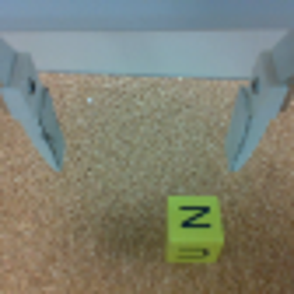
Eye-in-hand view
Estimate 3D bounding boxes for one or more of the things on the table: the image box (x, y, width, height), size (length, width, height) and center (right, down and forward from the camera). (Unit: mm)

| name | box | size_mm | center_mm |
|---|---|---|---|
| yellow letter cube | [164, 196, 60, 66] | [37, 36, 33] | [32, 59, 259] |

